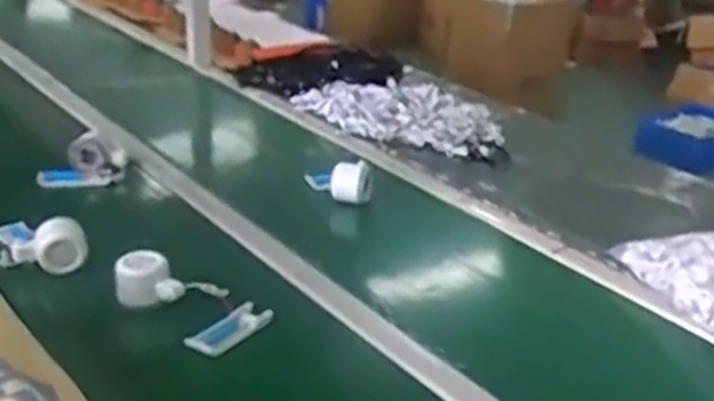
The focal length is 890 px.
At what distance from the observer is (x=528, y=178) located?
1.641 m

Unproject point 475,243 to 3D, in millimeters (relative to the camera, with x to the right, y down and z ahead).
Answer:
(193, 70, 1434)

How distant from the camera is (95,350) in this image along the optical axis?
122.7cm

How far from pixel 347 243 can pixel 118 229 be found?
40.1 cm

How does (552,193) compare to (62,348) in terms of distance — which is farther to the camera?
(552,193)

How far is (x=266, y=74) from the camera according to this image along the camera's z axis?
2240mm

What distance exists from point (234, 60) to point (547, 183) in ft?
3.444

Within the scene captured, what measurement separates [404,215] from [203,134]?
4.297 ft

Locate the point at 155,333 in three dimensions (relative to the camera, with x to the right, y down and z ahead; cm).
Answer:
(-26.5, 17.6, 119.2)

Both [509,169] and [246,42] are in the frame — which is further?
[246,42]

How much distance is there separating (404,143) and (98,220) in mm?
597

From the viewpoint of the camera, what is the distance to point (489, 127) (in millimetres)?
1826

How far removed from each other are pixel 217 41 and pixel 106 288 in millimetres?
1445

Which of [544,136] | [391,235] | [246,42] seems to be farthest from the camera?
[246,42]

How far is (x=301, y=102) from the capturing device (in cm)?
201.9

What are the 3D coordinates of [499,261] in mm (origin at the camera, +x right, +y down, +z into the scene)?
(224, 96, 1379)

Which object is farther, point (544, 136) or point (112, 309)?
point (544, 136)

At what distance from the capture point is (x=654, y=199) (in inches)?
59.24

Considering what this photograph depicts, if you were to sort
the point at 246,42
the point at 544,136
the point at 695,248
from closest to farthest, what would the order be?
the point at 695,248
the point at 544,136
the point at 246,42

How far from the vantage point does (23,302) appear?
124.4 cm

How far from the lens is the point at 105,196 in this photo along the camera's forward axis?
63.18 inches

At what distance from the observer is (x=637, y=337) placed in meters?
1.120

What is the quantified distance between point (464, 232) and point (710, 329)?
1.572 ft
